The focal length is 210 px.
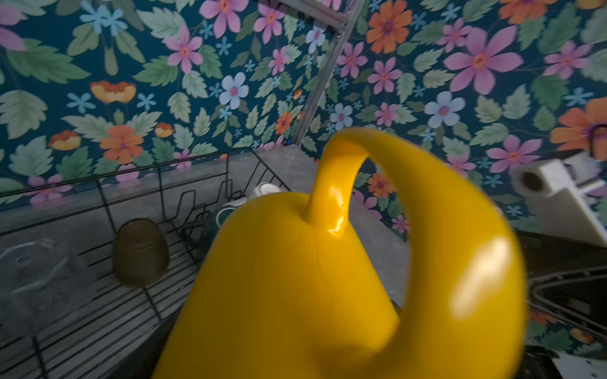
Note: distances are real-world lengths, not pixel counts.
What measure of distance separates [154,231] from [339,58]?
28.31 inches

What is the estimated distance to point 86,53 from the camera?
299mm

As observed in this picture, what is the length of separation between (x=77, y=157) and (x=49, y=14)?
0.683 ft

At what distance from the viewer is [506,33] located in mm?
504

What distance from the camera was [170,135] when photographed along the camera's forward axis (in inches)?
18.69

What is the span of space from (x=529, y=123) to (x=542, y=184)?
1.408ft

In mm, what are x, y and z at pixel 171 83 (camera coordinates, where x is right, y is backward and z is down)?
(-266, -414, -201)

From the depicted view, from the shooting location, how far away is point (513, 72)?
20.24 inches

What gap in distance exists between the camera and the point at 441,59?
577 mm

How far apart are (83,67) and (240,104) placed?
0.318 meters

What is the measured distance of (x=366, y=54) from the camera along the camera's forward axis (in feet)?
2.213

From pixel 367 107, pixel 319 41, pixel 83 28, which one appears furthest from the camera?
pixel 367 107

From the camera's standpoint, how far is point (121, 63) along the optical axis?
337 mm

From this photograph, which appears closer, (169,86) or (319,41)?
(169,86)

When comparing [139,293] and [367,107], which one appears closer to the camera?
[139,293]

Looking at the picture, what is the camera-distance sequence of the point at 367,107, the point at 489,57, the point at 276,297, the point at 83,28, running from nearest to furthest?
the point at 276,297 → the point at 83,28 → the point at 489,57 → the point at 367,107

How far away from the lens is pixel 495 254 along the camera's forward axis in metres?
0.037

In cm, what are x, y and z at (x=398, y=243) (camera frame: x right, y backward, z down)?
(29.8, -68.8, 16.2)

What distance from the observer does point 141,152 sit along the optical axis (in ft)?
1.464

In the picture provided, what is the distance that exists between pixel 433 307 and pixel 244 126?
0.665m

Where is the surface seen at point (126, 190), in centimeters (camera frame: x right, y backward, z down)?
(-37.0, -42.2, 0.2)

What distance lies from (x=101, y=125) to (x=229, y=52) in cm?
28.6

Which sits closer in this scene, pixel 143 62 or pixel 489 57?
pixel 143 62
